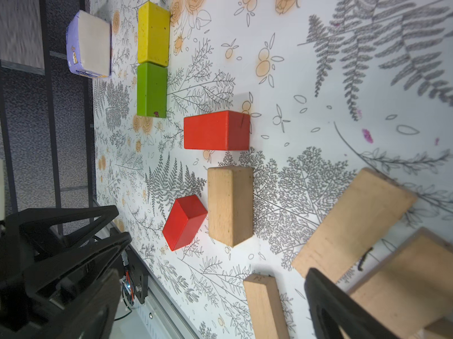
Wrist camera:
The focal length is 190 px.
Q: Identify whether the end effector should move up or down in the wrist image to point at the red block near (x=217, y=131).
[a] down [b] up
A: b
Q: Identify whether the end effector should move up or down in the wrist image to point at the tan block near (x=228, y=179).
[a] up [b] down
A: a
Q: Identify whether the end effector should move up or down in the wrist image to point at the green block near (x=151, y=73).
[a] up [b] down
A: a
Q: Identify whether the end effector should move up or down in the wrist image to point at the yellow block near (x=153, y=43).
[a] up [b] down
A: a
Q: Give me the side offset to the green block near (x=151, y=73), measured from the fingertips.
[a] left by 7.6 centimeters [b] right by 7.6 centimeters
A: a
